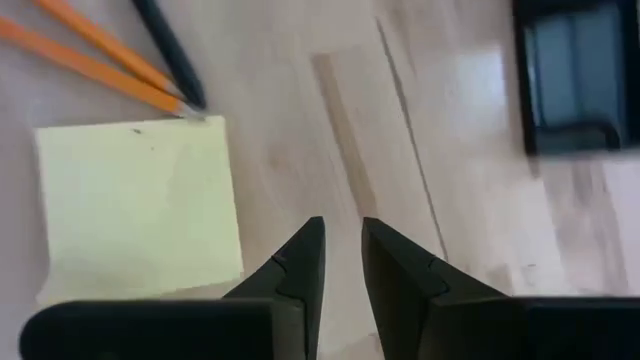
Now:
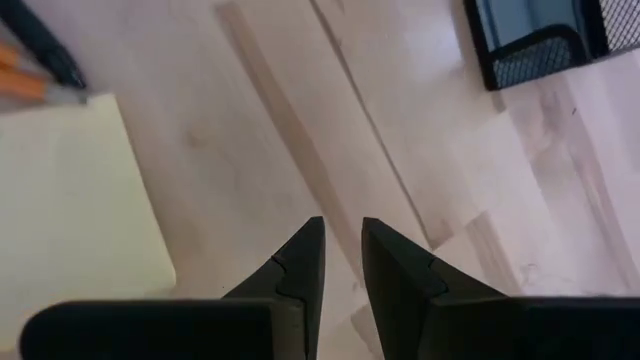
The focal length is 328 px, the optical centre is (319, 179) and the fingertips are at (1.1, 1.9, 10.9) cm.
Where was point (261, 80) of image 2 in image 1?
[337, 119]
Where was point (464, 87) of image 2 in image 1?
[505, 149]
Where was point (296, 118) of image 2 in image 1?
[358, 153]
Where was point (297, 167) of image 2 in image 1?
[352, 194]
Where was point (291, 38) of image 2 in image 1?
[367, 89]
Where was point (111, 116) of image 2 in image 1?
[220, 132]
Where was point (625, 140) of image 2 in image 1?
out of view
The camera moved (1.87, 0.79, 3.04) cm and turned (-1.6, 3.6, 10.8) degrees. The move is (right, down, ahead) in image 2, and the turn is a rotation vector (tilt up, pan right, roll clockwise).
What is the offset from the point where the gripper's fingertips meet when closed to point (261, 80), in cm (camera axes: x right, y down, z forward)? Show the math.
In image 1: (337, 119)
Lens distortion: small
Without the rotation = (337, 119) rotated by (1.6, -3.6, -10.8) degrees = (304, 109)
Shift in x = 304 - 261 = 43 px
Pixels from centre = 304 - 319 = -15 px
Depth = (focal length · move right - pixels from centre · move ahead) / shift = (328 · 1.87 - (-15) · 3.04) / 43 = (613.36 - (-45.6)) / 43 = 658.96 / 43 = 15.3 cm
Right of the camera = (x - centre x) · depth / focal length = (261 - 319) · 15.3 / 328 = -2.7 cm
Down from the camera = (y - centre y) · depth / focal length = (80 - 179) · 15.3 / 328 = -4.6 cm
From the fingertips = (right, down, depth) - fingertips = (-2.7, -4.6, 15.3) - (1.1, 1.9, 10.9) = (-3.8, -6.5, 4.4) cm
If I closed now, would that point be between the fingertips? no
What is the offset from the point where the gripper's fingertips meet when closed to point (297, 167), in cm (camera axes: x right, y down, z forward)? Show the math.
In image 1: (352, 194)
Lens distortion: small
Without the rotation = (352, 194) rotated by (1.6, -3.6, -10.8) degrees = (333, 180)
Shift in x = 333 - 297 = 36 px
Pixels from centre = 333 - 319 = 14 px
Depth = (focal length · move right - pixels from centre · move ahead) / shift = (328 · 1.87 - 14 · 3.04) / 36 = (613.36 - 42.56) / 36 = 570.8 / 36 = 15.9 cm
Right of the camera = (x - centre x) · depth / focal length = (297 - 319) · 15.9 / 328 = -1.1 cm
Down from the camera = (y - centre y) · depth / focal length = (167 - 179) · 15.9 / 328 = -0.6 cm
From the fingertips = (right, down, depth) - fingertips = (-1.1, -0.6, 15.9) - (1.1, 1.9, 10.9) = (-2.2, -2.5, 5.0) cm
If I closed now, would that point be between the fingertips? no
